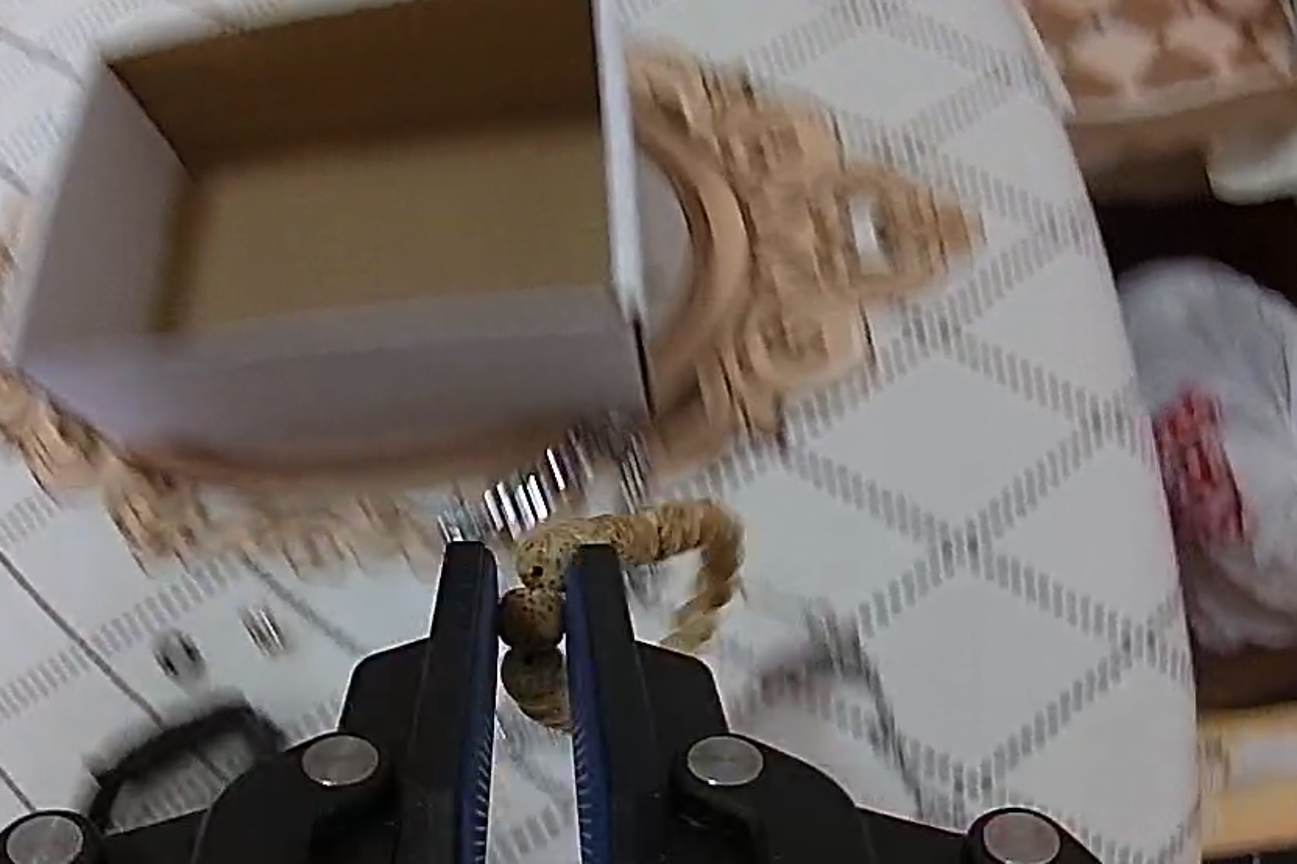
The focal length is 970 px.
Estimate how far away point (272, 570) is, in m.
0.28
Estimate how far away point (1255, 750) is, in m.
0.47
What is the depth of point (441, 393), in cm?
26.8
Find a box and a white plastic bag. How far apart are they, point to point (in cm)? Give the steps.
Box: at (321, 234), depth ≈ 33.3 cm
White plastic bag: at (1275, 460), depth ≈ 47.0 cm
Difference across the image ≈ 56.0 cm
Depth difference = 47.0 - 33.3 = 13.7 cm
Straight-line distance = √(difference across the image² + depth difference²) = √(56.0² + 13.7²) = 57.7 cm
